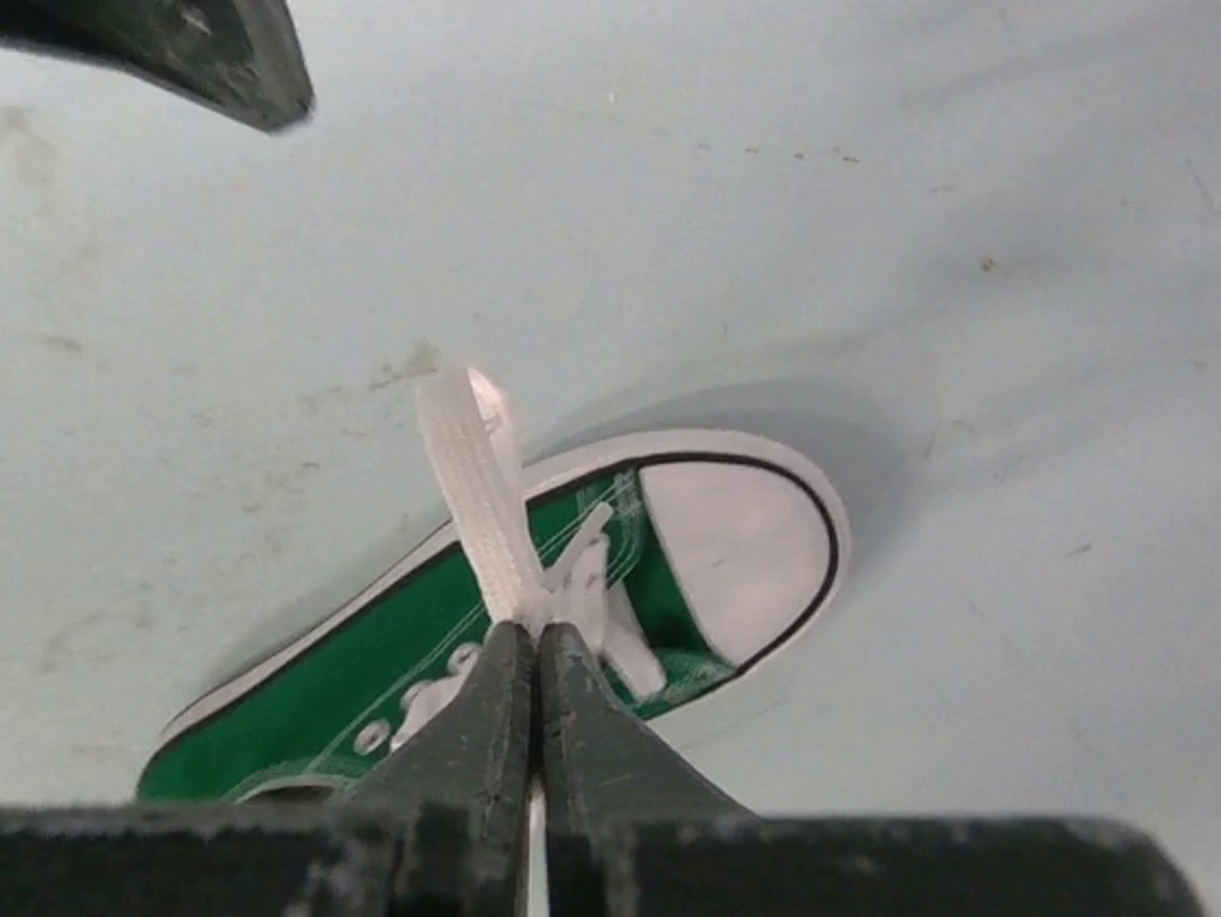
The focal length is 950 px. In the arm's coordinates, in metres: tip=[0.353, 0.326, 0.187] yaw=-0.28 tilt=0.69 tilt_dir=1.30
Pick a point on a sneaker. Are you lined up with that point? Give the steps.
Sneaker: at (664, 537)
Going straight down, the gripper lands at: (549, 492)
Gap right in the image ~ 0.035 m
Gap up in the image ~ -0.013 m
Image right, in the arm's axes = (cos(yaw), sin(yaw)) = (cos(-0.28), sin(-0.28)) = (0.961, -0.276)
Image up, in the arm's axes = (-sin(yaw), cos(yaw)) = (0.276, 0.961)
Move = gap right * image right + gap up * image up = 0.035 * (0.961, -0.276) + (-0.013) * (0.276, 0.961) = (0.030, -0.022) m
Goal = tip + move = (0.353, 0.326) + (0.030, -0.022) = (0.383, 0.304) m
Length of the move = sqrt(0.030**2 + (-0.022)**2) = 0.037 m
Lined up (within 0.02 m)? 0.037 >= 0.02, so no
